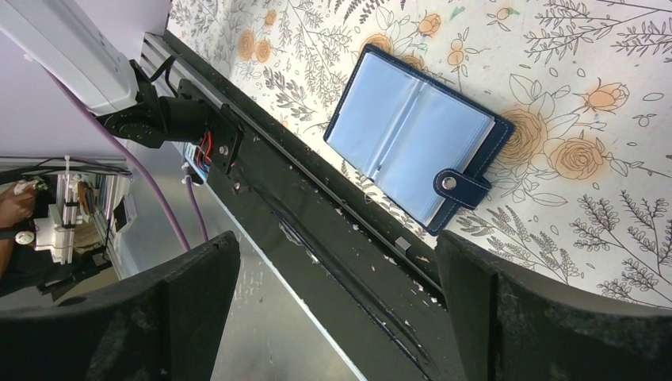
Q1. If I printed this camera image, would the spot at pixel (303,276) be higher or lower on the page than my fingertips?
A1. In the camera image, the spot at pixel (303,276) appears lower than the fingertips.

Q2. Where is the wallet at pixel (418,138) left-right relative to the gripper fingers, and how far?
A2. Should be 6.5 centimeters to the right.

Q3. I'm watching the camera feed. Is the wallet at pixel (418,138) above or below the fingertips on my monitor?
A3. The wallet at pixel (418,138) appears above the fingertips in the photo.

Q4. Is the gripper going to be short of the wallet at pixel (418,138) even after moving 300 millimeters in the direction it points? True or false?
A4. false

